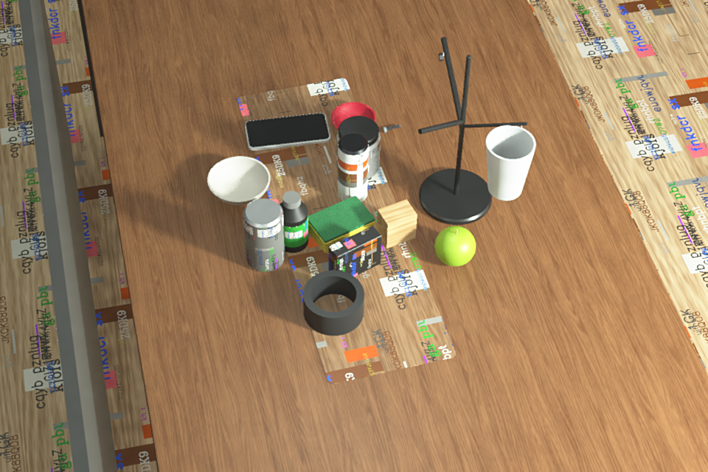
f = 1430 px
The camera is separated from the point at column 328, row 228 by 2.47 metres.
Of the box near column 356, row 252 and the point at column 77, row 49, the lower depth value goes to the box near column 356, row 252.
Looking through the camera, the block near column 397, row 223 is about 2.45 metres away.
